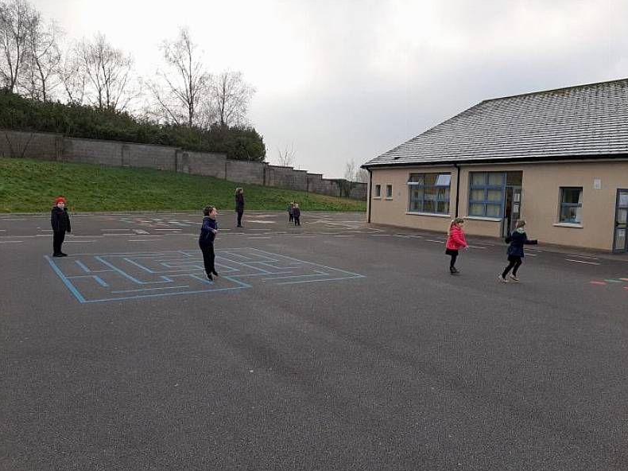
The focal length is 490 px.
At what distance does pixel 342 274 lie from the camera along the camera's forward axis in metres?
11.8

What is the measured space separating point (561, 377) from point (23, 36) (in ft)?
165

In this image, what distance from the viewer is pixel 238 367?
214 inches

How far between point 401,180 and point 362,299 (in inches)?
750

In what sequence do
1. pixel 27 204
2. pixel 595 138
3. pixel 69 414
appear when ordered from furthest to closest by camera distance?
pixel 27 204, pixel 595 138, pixel 69 414

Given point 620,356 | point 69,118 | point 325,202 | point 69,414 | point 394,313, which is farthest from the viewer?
point 325,202

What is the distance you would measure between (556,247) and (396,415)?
56.9 ft

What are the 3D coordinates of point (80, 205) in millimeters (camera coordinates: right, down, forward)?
(-14219, -1816, 29777)

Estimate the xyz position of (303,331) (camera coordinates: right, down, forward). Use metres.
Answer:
(-0.15, 1.36, 6.94)

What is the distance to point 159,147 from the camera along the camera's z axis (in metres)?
43.6

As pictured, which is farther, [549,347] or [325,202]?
[325,202]

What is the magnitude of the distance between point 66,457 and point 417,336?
458 centimetres

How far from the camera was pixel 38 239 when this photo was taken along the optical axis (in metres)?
16.8

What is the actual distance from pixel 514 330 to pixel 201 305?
16.6 feet

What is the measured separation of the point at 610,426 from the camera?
4.25 m

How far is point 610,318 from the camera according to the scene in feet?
26.9

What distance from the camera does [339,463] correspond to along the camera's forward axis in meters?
3.56

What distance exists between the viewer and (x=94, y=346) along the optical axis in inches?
238

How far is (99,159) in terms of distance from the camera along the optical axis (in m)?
40.4

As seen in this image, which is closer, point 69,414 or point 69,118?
point 69,414

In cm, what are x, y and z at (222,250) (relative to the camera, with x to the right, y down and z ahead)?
(-297, 48, 1592)

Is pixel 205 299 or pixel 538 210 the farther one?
pixel 538 210

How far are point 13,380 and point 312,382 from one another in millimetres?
3007
